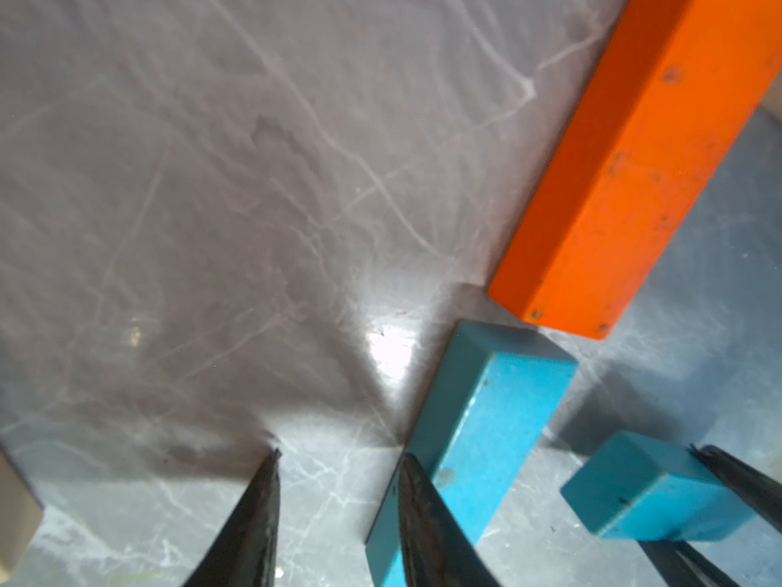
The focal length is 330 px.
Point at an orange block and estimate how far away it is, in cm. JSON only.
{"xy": [697, 51], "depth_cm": 5.9}
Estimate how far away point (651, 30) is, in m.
0.061
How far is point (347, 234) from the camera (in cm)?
7.3
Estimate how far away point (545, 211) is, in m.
0.074
